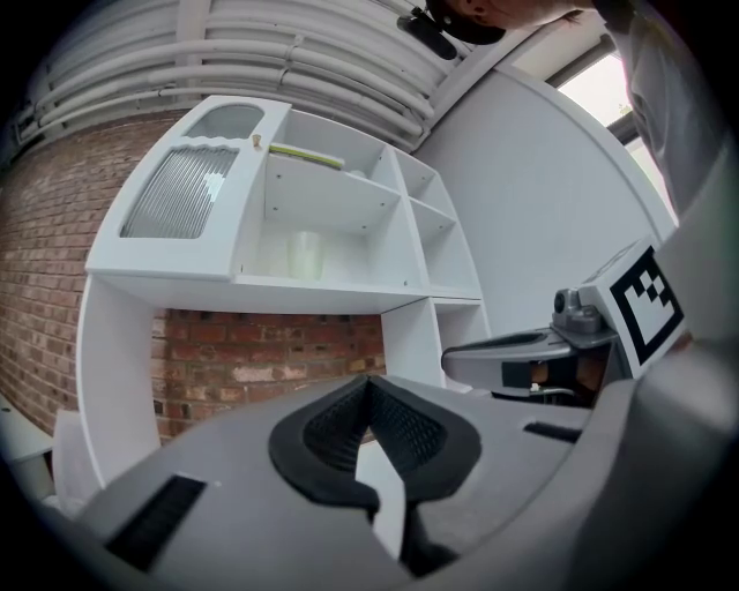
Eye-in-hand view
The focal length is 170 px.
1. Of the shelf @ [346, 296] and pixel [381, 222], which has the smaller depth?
The shelf @ [346, 296] is the nearer one.
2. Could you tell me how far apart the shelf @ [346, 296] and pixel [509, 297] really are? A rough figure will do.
Best guess: 80 cm.
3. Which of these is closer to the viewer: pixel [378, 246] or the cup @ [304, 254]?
The cup @ [304, 254] is nearer the lens.
